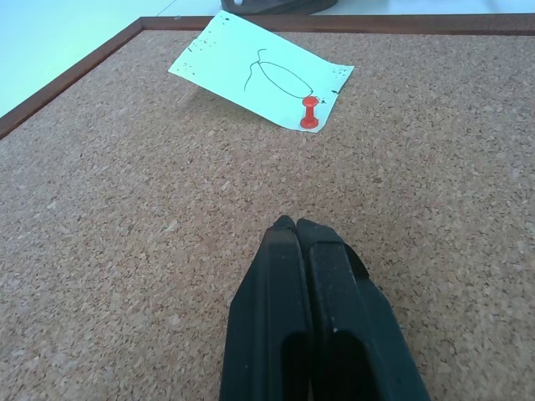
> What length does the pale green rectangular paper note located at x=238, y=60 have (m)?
0.07 m
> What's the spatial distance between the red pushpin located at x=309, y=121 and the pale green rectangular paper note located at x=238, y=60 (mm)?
48 mm
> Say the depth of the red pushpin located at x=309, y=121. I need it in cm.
14 cm
